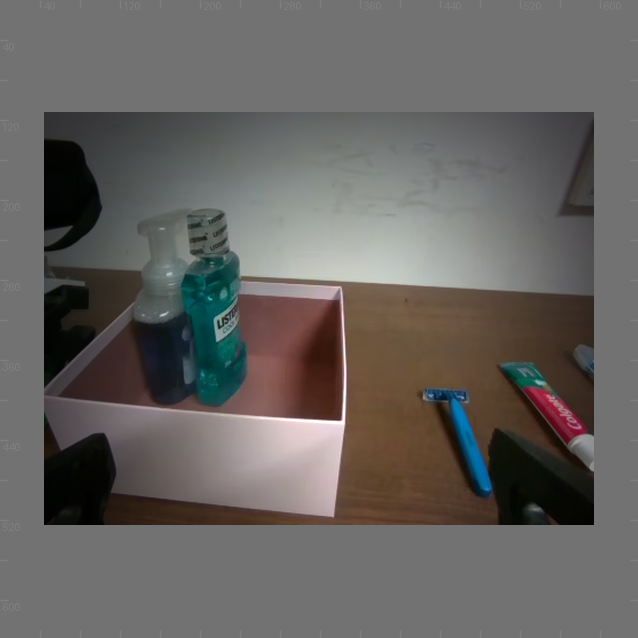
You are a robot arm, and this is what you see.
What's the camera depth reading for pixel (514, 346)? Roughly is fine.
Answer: 19 inches from the camera.
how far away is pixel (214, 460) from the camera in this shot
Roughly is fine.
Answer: The camera is 9 inches from pixel (214, 460).
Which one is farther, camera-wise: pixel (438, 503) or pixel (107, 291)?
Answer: That's pixel (107, 291).
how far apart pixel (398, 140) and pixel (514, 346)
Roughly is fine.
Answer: Somewhere around 12 inches.
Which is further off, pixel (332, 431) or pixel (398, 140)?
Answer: That would be pixel (398, 140).
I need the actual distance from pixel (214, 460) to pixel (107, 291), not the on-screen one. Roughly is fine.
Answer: That's roughly 17 inches.
